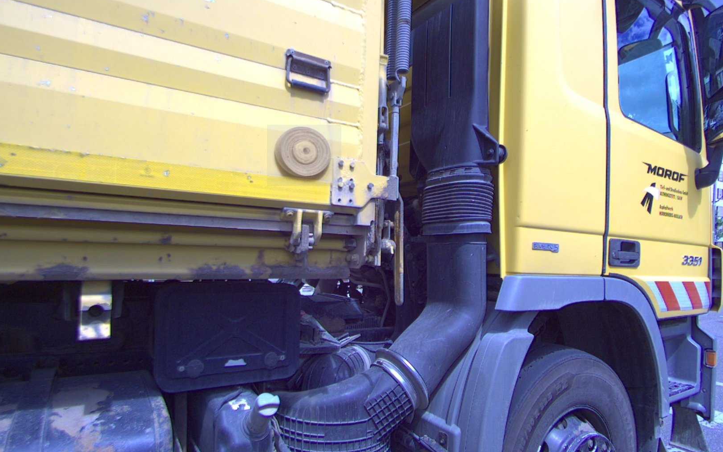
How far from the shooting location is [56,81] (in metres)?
1.12

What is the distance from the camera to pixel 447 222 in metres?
1.61

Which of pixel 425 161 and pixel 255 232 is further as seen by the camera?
pixel 425 161

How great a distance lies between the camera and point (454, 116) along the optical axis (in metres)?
1.77

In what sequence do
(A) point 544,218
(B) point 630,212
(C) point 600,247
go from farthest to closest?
(B) point 630,212
(C) point 600,247
(A) point 544,218

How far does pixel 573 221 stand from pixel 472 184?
388 millimetres

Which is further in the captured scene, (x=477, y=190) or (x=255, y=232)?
(x=477, y=190)

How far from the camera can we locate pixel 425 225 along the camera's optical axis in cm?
179

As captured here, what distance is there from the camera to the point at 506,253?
4.98ft

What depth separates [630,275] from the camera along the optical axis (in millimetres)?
2053

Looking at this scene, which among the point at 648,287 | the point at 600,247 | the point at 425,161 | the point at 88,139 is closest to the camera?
the point at 88,139

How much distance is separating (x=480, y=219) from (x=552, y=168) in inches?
16.1

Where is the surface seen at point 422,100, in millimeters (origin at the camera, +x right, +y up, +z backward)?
(253, 497, -1848)

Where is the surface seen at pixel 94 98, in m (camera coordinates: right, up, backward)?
(-0.73, 0.33, -1.19)

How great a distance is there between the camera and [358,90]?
1268 mm

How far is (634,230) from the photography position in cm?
208

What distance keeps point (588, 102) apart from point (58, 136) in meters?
1.82

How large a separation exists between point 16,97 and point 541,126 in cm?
161

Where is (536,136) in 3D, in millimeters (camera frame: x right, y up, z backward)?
(635, 308, -1625)

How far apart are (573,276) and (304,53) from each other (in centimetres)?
136

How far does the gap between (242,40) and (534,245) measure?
1.13 meters

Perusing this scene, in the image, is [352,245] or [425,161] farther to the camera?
[352,245]

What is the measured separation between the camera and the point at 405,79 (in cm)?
118
